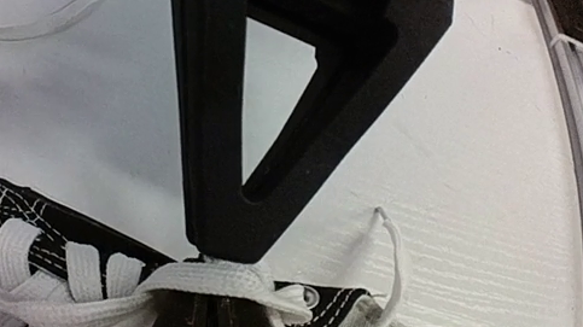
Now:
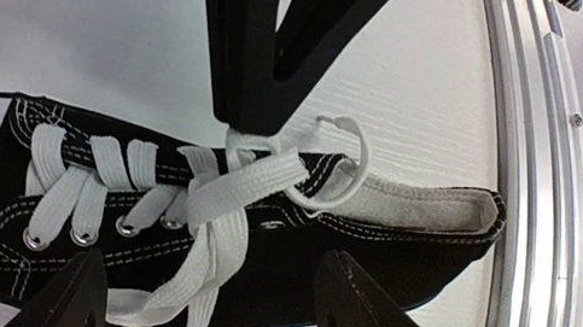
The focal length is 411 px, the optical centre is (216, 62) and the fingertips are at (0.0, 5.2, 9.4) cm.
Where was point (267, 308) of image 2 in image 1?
out of view
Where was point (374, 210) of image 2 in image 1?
out of view
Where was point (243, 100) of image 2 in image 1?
[207, 221]
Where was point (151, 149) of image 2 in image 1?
[136, 266]
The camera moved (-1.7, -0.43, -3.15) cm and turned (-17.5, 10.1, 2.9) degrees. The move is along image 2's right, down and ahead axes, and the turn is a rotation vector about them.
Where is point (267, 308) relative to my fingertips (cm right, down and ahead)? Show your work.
Match in image 1: out of view, so can't triangulate
Estimated depth ~ 13.1 cm
Right of the camera ~ 1.9 cm
Down from the camera ~ 8.9 cm
From the fingertips = (right, down, depth) - fingertips = (1.9, 8.9, 13.1) - (0.0, 5.2, 9.4) = (1.9, 3.7, 3.7) cm
If I closed now, would that point be between the fingertips? no
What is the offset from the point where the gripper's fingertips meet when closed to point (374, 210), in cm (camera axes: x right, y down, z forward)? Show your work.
Match in image 1: out of view, so can't triangulate
Estimated depth ~ 14.6 cm
Right of the camera ~ 6.2 cm
Down from the camera ~ 5.8 cm
From the fingertips = (right, down, depth) - fingertips = (6.2, 5.8, 14.6) - (0.0, 5.2, 9.4) = (6.2, 0.6, 5.2) cm
If I closed now, would that point be between the fingertips? no
